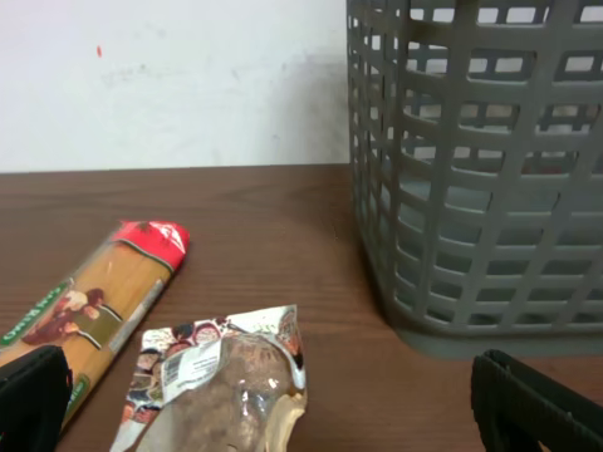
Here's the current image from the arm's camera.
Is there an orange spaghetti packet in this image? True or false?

True

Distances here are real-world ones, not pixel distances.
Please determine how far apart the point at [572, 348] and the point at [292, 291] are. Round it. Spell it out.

Twenty-two centimetres

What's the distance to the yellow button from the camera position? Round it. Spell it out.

Not in the image

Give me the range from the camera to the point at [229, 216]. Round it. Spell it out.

Forty-nine centimetres

